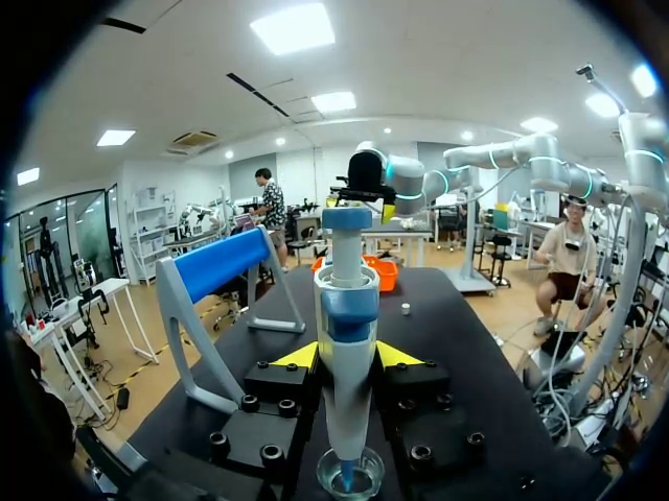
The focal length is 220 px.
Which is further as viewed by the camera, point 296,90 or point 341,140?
point 341,140

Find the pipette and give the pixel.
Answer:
(348,313)

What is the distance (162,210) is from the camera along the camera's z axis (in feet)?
11.475

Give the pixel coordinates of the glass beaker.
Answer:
(350, 474)

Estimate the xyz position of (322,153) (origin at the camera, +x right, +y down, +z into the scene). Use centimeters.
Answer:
(-55.1, -268.6, 509.1)

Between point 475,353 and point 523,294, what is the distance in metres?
2.559

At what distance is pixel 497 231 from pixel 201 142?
523.6 centimetres

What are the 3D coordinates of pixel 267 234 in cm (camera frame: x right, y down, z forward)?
(-17.7, -6.1, 48.5)

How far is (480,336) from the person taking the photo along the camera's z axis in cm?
44.7

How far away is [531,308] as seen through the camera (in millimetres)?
1745

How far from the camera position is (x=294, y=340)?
50.3 centimetres

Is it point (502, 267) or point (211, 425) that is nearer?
point (211, 425)

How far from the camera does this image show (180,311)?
0.718 ft

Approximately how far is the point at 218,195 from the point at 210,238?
3.564 meters

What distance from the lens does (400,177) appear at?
547 mm

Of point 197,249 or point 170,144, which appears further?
point 170,144

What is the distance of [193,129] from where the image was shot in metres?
2.614

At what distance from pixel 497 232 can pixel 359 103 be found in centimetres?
277.8

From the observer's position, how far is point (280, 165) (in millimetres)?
5377
